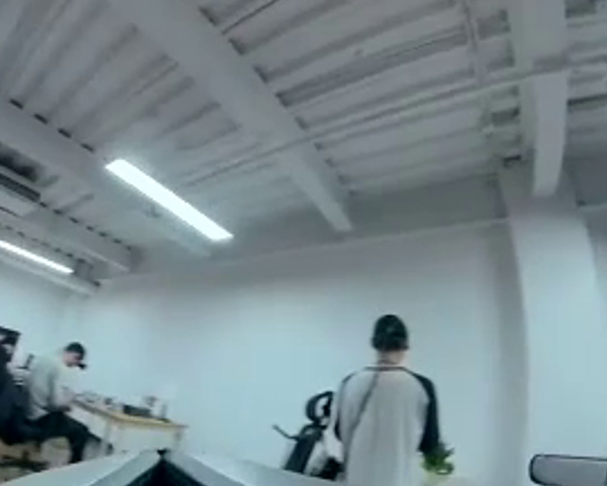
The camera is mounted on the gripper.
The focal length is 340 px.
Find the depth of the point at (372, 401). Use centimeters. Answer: Approx. 140.1cm
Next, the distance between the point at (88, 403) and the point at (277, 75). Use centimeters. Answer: Approx. 278.5cm
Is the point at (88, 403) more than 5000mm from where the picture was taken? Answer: No
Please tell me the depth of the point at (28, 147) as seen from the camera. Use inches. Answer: Approx. 79.0in
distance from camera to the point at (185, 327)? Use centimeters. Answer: Approx. 356.5cm
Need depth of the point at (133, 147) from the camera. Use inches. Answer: Approx. 99.3in
